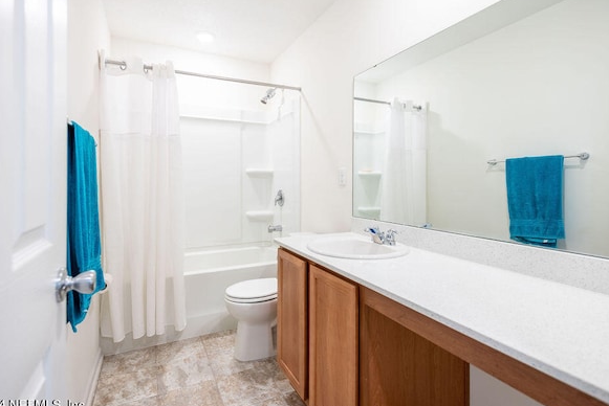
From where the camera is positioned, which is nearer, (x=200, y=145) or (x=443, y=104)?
(x=443, y=104)

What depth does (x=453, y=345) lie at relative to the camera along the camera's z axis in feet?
2.63

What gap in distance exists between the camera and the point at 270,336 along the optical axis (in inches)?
84.7

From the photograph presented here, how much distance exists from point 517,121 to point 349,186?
1.09 m

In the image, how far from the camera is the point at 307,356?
149 centimetres

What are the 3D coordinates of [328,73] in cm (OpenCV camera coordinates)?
(18, -97, 231)

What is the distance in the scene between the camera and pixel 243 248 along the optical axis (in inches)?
130

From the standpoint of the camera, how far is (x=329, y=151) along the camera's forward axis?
7.63ft

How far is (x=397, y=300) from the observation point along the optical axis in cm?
94

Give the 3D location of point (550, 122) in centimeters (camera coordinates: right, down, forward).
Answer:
(85, -28, 108)

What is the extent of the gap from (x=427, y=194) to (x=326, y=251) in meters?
0.59

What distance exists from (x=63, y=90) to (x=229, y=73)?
2.78m

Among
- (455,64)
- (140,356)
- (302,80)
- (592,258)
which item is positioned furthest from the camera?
(302,80)

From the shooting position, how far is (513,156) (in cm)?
120

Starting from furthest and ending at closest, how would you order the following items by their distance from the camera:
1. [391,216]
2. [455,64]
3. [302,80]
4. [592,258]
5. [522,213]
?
1. [302,80]
2. [391,216]
3. [455,64]
4. [522,213]
5. [592,258]

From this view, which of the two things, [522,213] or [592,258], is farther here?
[522,213]

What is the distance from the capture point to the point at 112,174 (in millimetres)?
1987

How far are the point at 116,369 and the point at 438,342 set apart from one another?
2080 millimetres

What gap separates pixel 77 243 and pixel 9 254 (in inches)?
28.2

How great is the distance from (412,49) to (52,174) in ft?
5.27

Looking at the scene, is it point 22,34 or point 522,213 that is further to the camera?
point 522,213

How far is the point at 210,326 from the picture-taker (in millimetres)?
2488

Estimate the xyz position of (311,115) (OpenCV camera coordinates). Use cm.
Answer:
(6, -73, 256)
